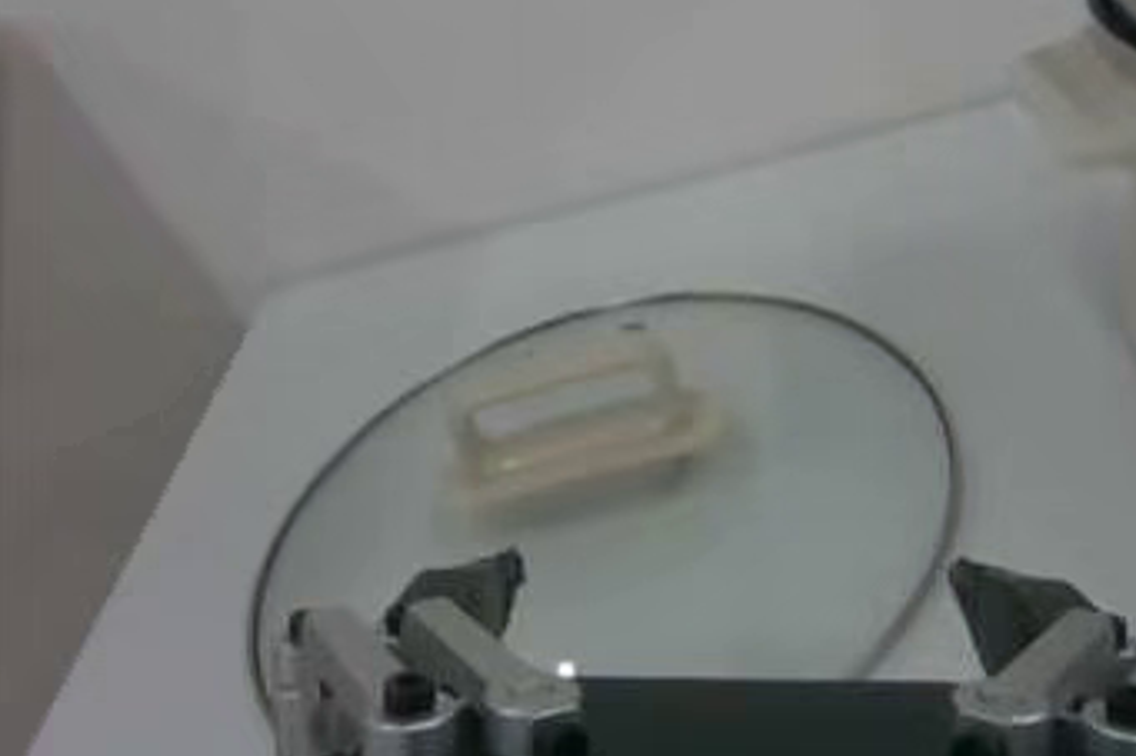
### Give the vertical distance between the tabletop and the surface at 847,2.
approx. 0.079 metres

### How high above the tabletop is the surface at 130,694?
approx. 0.000 metres

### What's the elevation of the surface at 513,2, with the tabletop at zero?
approx. 0.126 metres

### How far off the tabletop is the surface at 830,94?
approx. 0.028 metres

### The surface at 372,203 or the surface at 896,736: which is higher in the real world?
the surface at 896,736

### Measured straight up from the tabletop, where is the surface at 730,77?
approx. 0.053 metres

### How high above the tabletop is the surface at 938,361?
approx. 0.000 metres

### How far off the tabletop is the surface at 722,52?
approx. 0.069 metres

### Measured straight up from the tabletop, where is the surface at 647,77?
approx. 0.066 metres

